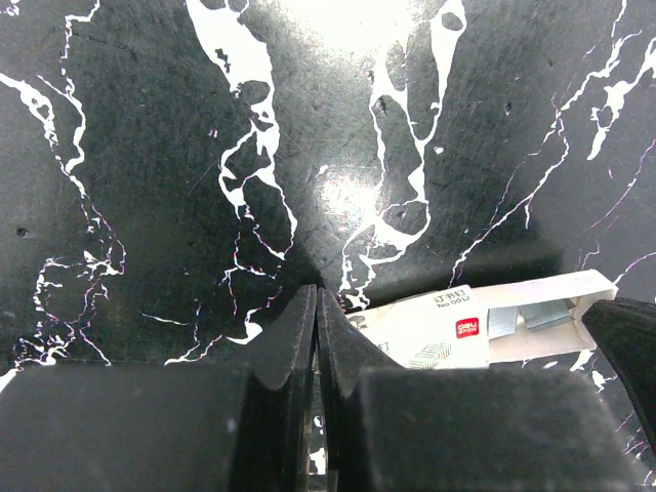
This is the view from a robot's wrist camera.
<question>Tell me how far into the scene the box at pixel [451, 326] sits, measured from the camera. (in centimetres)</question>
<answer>14.4 centimetres</answer>
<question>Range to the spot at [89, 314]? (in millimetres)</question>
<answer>140 millimetres</answer>
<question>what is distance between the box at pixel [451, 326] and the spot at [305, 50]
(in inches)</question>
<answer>4.1 inches</answer>
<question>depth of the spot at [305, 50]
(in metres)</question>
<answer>0.114 metres</answer>
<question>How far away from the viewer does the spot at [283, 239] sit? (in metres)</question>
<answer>0.139 metres</answer>
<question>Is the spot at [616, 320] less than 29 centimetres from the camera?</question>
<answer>Yes</answer>
